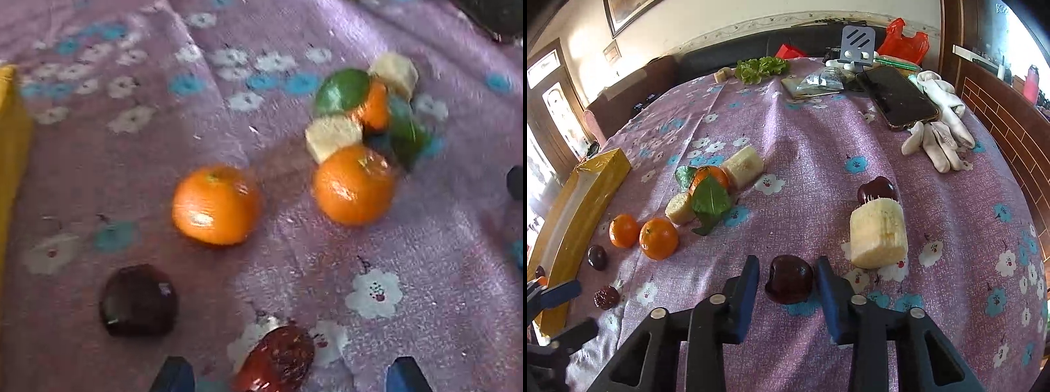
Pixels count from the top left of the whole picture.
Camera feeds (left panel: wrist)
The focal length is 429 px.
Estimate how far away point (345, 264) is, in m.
0.179
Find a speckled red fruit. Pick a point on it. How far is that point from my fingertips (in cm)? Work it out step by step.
Where the fingertips would meet: pixel (290, 365), depth ≈ 13.1 cm
Speckled red fruit: pixel (277, 368), depth ≈ 13.7 cm
Forward = object depth - fingertip depth = 13.7 - 13.1 = 0.6 cm
Right of the fingertips ≈ -0.4 cm
Down from the fingertips ≈ 0.2 cm
Distance = √(forward² + right² + down²) = √(0.6² + (-0.4)² + 0.2²) = 0.7 cm
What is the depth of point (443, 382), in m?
0.149
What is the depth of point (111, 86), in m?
0.252
